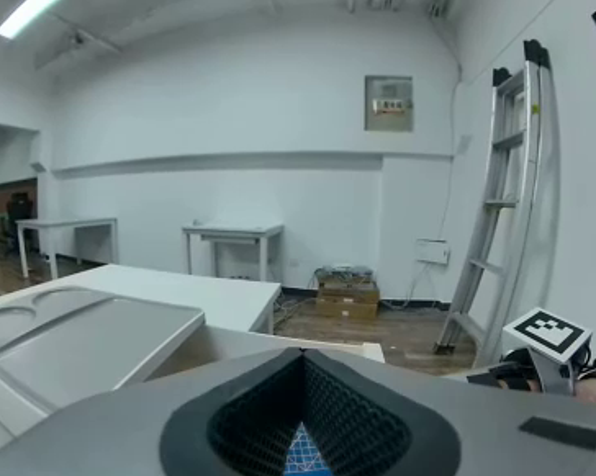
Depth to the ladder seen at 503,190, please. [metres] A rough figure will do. About 1.24 metres from the camera.
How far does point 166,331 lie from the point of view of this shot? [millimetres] Around 221 millimetres.
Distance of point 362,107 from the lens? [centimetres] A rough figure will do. The depth is 209 centimetres.
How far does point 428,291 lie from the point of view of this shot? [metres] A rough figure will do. Roughly 2.23 metres.
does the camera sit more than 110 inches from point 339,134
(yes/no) no
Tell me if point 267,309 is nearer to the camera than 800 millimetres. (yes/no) yes
